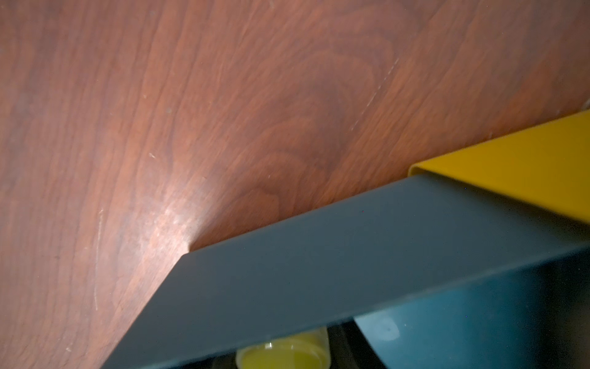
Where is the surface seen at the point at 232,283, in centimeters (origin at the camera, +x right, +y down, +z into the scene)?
(-1.8, 3.3, 7.2)

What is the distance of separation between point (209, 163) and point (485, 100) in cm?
13.5

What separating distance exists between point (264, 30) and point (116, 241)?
11.9 centimetres

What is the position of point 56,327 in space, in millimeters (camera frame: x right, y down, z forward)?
(-131, 78, 119)

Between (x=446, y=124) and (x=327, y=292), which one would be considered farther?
(x=446, y=124)

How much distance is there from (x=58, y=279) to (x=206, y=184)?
0.10m

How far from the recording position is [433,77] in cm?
9.5

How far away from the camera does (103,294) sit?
115 millimetres

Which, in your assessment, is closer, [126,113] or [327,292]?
[327,292]

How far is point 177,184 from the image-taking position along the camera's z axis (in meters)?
0.10

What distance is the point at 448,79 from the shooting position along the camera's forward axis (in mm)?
95

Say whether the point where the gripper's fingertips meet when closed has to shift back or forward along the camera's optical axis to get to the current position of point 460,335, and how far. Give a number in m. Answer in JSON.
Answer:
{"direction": "forward", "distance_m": 0.039}

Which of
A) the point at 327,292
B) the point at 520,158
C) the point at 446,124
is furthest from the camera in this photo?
the point at 446,124

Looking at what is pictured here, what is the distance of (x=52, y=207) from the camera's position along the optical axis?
0.10m

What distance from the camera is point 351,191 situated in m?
0.11

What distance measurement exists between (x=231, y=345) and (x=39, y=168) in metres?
0.12

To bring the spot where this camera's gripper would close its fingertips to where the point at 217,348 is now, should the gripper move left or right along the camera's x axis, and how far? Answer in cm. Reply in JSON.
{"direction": "left", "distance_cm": 1.8}

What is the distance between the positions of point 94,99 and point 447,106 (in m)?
0.16

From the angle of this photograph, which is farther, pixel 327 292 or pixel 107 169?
pixel 107 169

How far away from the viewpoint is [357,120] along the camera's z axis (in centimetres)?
9.8

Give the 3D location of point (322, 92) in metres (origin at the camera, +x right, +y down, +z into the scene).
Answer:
(0.017, -0.037, 0.093)

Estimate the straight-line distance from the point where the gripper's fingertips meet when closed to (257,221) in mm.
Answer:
37

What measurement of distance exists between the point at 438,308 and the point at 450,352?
0.04 m

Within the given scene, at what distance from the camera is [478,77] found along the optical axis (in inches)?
3.79

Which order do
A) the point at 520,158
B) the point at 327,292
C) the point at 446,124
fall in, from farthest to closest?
1. the point at 446,124
2. the point at 520,158
3. the point at 327,292

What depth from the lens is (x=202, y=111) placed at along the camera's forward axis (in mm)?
92

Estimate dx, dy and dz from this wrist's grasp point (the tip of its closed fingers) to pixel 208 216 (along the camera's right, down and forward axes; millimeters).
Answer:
(-40, -34, 11)
